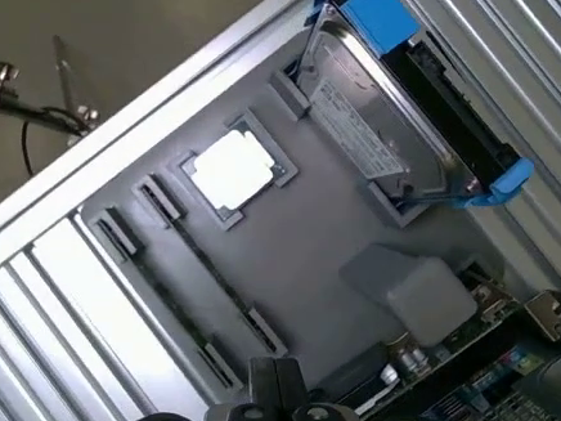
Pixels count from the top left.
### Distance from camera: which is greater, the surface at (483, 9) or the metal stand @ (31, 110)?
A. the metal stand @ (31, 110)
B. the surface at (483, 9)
A

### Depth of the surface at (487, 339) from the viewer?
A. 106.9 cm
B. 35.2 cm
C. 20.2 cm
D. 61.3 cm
B

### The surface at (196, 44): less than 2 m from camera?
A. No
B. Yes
B

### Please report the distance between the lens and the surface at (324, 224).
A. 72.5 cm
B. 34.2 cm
B

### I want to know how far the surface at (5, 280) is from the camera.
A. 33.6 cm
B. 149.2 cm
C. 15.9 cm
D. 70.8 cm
A

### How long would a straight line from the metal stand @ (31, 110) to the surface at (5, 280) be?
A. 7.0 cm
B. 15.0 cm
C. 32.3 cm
C

